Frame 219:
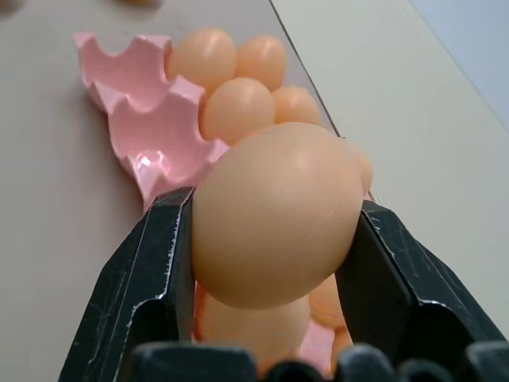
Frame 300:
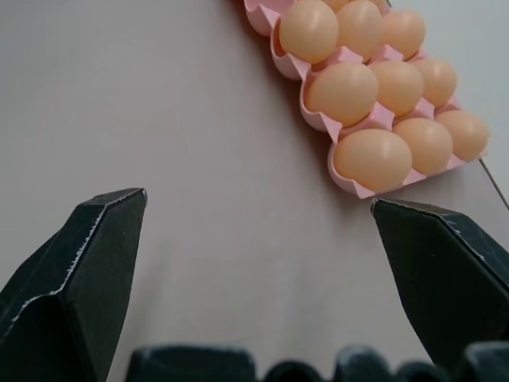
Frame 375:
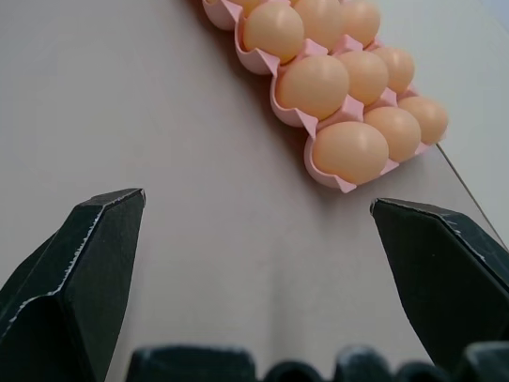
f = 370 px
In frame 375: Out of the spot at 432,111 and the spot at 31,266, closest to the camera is the spot at 31,266.
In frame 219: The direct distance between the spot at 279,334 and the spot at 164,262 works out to 7 cm.
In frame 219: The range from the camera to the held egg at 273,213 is 7 cm.
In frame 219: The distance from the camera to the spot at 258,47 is 24 cm.
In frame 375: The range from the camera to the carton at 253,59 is 23 cm.
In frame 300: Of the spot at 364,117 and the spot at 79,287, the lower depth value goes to the spot at 79,287.
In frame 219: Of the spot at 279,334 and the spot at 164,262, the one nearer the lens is the spot at 164,262.
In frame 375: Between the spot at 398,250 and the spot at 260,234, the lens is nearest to the spot at 398,250.
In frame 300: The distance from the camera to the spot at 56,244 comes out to 6 cm.
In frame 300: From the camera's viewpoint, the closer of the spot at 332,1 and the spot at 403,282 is the spot at 403,282.
